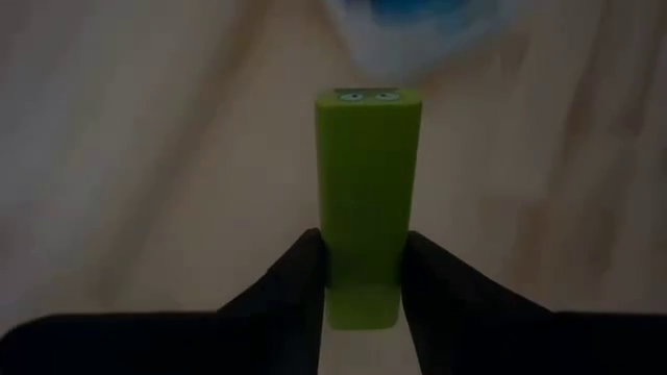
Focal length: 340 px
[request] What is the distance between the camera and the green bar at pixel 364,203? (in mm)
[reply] About 87 millimeters.
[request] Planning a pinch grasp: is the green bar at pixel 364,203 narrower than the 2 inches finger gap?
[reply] Yes.
